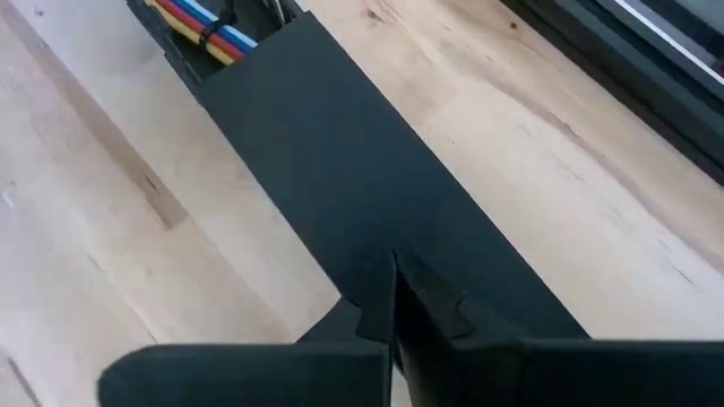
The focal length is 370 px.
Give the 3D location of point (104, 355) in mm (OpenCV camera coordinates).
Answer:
(-104, 61, 148)

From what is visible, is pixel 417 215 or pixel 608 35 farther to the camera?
pixel 608 35

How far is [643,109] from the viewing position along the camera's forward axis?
0.162m

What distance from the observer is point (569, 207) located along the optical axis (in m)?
0.155

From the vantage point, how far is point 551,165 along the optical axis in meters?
0.160

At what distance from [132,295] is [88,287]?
0.79 inches

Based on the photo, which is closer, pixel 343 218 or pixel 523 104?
pixel 343 218

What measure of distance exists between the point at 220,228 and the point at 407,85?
107mm

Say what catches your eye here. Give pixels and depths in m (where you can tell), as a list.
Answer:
- cables [208,26]
- flat black strip [351,170]: 0.110 m

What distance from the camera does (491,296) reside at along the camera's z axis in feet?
0.343

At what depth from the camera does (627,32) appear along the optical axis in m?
0.164

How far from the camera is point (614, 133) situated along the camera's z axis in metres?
0.162

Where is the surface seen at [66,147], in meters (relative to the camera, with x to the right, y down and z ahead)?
(-0.138, -0.027, 0.170)

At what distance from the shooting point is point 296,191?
0.357 feet

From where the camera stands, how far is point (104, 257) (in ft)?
0.515

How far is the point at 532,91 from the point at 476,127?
0.032m

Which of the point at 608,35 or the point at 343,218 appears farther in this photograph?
the point at 608,35

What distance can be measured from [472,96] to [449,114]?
0.046 feet
